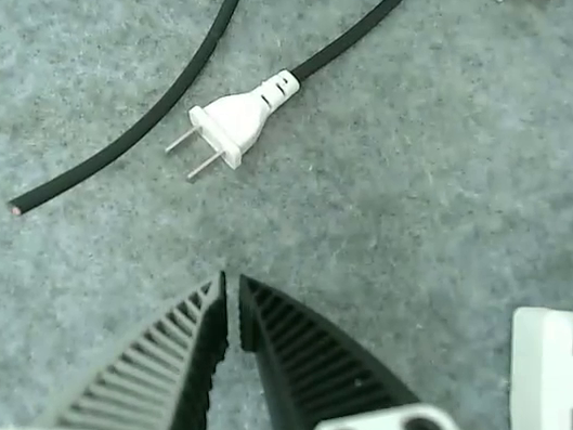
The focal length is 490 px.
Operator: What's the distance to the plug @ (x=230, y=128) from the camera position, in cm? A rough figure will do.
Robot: 16 centimetres.
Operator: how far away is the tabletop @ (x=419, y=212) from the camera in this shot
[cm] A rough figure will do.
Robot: 18 centimetres.
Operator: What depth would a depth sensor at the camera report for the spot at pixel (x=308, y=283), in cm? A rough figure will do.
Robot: 17 centimetres.
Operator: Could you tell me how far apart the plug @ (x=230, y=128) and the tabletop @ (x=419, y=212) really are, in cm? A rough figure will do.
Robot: 7 centimetres.
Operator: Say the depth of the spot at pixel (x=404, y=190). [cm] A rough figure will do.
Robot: 18 centimetres.
